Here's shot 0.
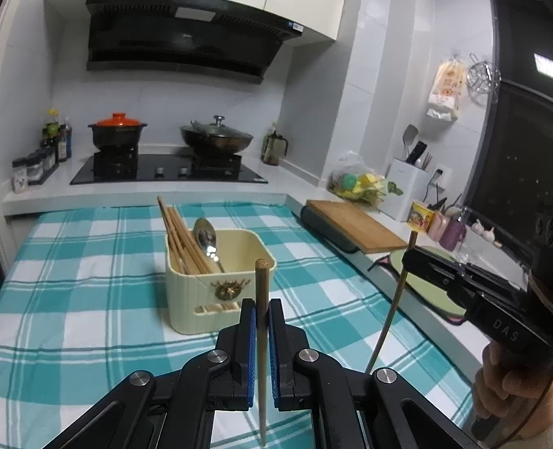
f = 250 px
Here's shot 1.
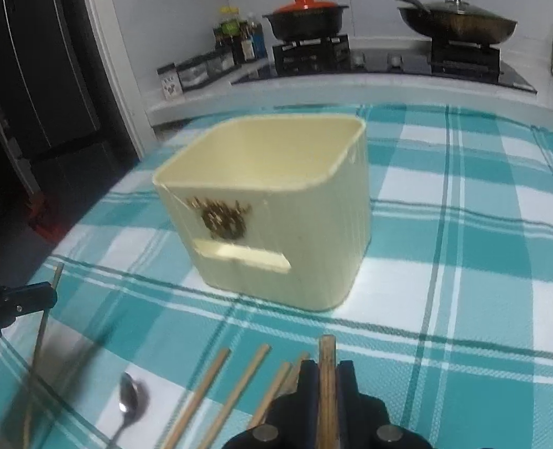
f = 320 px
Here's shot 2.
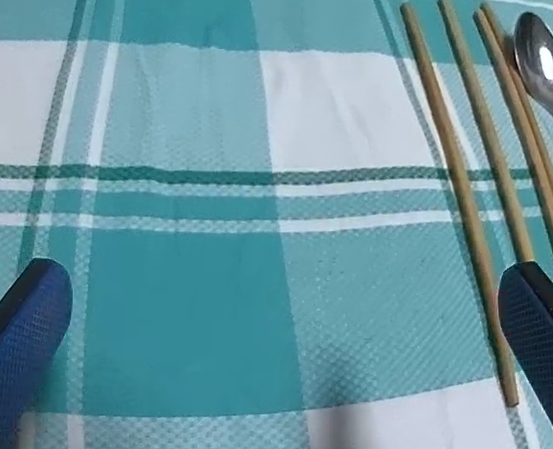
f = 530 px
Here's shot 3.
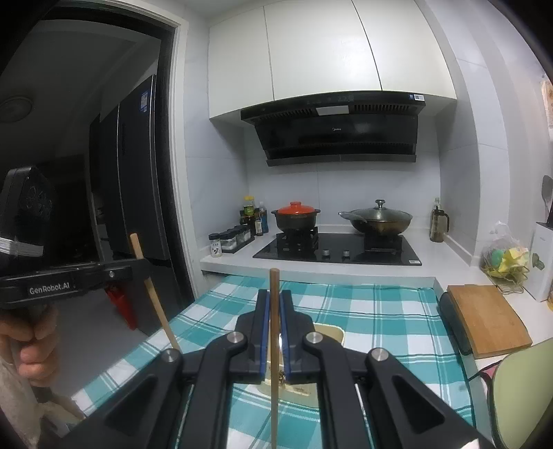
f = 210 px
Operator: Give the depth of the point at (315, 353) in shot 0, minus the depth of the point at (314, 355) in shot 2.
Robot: -101 mm.
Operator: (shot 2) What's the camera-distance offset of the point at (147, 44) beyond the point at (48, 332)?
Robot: 138 mm.
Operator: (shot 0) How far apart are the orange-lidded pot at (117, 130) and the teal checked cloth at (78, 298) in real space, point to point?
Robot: 665 mm.
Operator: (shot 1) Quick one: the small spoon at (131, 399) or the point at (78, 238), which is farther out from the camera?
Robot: The point at (78, 238).
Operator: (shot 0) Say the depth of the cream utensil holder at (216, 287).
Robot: 330 mm.
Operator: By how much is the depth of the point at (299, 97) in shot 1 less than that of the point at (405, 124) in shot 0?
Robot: 302 mm.
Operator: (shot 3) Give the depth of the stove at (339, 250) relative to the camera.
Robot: 951 mm.
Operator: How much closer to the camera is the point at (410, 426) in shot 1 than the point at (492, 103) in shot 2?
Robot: 98 mm.
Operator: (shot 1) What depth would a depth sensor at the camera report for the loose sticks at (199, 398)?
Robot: 223 mm.
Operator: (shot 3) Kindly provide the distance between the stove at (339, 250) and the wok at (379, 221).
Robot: 238 mm.
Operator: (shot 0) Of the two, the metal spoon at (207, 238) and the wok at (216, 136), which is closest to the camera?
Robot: The metal spoon.
